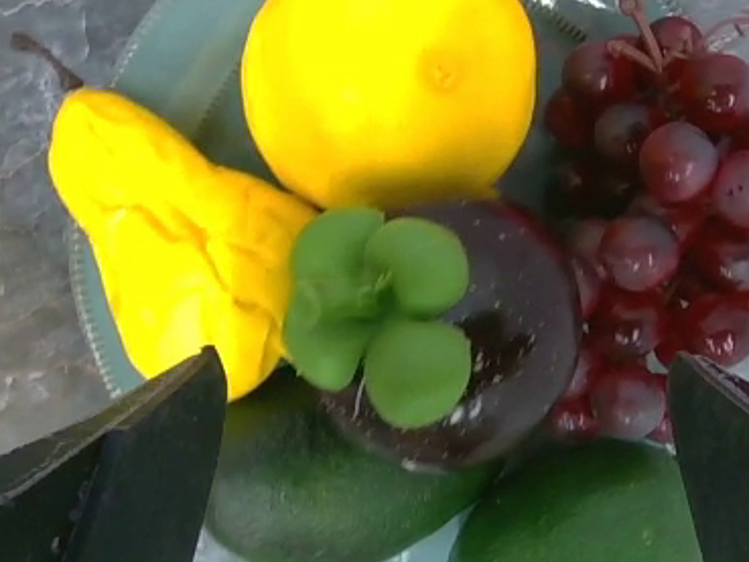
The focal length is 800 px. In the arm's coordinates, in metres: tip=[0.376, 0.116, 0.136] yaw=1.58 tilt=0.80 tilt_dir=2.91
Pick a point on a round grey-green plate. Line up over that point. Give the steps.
Round grey-green plate: pixel (177, 67)
Going straight down, the gripper lands at: (441, 369)
Gap right in the picture ≈ -0.055 m
Gap up in the picture ≈ 0.070 m
Picture right, in the arm's axes = (cos(yaw), sin(yaw)) = (cos(1.58), sin(1.58)) = (-0.009, 1.000)
Picture up, in the arm's axes = (-sin(yaw), cos(yaw)) = (-1.000, -0.009)
Move = gap right * picture right + gap up * picture up = -0.055 * (-0.009, 1.000) + 0.070 * (-1.000, -0.009) = (-0.070, -0.056) m
Goal = tip + move = (0.376, 0.116) + (-0.070, -0.056) = (0.306, 0.060) m
Length of the move = sqrt((-0.070)^2 + (-0.056)^2) = 0.090 m
Lined up before moving (within 0.02 m)? 0.090 >= 0.02, so no
